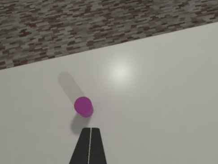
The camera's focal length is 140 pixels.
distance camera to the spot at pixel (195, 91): 0.294 m
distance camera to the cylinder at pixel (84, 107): 0.224 m
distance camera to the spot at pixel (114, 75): 0.299 m
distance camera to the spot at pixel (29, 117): 0.262 m
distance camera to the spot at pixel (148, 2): 1.512 m
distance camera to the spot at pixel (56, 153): 0.243 m
